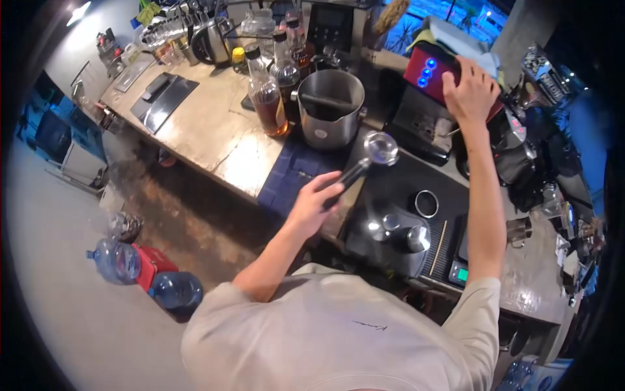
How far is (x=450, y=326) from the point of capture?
0.651 feet

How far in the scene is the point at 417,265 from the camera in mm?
416

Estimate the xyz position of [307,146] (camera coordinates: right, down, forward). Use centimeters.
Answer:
(-1.8, -12.4, 52.2)

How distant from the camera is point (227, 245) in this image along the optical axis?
143.1 centimetres

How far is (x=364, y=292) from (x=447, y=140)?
0.46 m

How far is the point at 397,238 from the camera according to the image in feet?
1.44

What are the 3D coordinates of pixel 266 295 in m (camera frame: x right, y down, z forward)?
(-0.099, 0.213, 0.372)

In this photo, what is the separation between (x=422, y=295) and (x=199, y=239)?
1746 millimetres

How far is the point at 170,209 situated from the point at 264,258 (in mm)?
1658

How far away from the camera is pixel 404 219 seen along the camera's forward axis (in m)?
0.45

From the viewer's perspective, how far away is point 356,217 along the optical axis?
0.46 m

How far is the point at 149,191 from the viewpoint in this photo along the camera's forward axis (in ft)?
5.31

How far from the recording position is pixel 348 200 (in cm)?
49.0

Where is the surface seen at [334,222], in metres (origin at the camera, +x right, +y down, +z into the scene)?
(0.049, 0.069, 0.473)

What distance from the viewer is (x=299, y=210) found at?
0.37 meters

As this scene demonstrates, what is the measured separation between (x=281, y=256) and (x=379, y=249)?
21.9 centimetres

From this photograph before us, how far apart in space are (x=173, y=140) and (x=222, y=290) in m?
0.56

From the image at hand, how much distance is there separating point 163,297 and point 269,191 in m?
1.25
